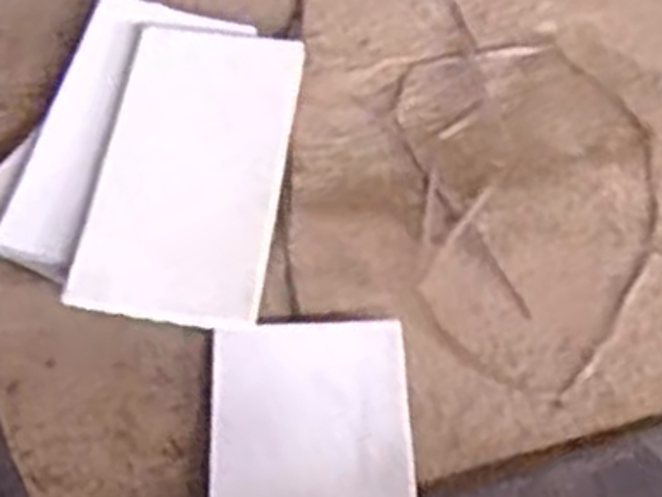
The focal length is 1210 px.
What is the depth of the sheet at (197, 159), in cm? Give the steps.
Edges: (212, 32), (157, 323)
Actual size ≈ 23.1 cm
Size in the image = √((212 − 157)² + (323 − 32)²) = 296 px
Depth = focal length × actual size ÷ size in the image = 1210 × 23.1 ÷ 296 = 94.4 cm
